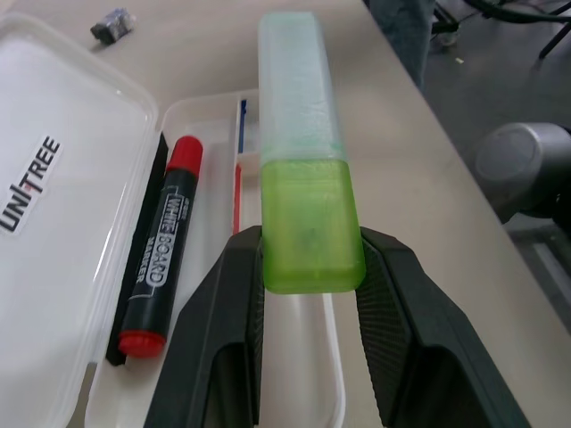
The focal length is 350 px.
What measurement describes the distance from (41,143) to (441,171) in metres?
0.202

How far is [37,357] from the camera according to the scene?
0.122 m

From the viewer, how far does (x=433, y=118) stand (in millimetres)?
223

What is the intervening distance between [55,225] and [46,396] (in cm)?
6.7

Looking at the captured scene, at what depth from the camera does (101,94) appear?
0.660 ft

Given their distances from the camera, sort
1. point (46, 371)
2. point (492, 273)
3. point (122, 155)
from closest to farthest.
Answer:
point (46, 371) < point (492, 273) < point (122, 155)

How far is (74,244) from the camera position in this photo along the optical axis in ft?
0.490

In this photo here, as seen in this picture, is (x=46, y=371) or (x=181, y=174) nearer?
(x=46, y=371)

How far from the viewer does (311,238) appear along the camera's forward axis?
0.097 m

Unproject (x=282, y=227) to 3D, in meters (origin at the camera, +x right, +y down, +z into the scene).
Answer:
(0.000, 0.004, 0.099)

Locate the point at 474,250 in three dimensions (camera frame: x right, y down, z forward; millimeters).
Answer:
(89, 17, 163)

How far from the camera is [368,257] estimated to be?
0.091m

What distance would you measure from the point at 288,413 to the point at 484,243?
0.381 feet

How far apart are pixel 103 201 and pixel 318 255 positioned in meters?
0.122

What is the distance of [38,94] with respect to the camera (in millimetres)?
172

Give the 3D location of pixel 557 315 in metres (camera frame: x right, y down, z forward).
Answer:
(0.111, 0.041, 0.140)

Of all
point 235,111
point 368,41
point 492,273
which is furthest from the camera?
point 368,41

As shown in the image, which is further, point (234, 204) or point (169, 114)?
point (169, 114)

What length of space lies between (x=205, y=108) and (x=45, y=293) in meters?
0.145

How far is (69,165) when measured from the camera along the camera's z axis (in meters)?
0.166

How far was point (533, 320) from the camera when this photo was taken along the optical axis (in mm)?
140

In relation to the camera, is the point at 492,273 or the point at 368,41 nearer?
the point at 492,273

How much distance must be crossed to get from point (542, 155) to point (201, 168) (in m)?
0.336
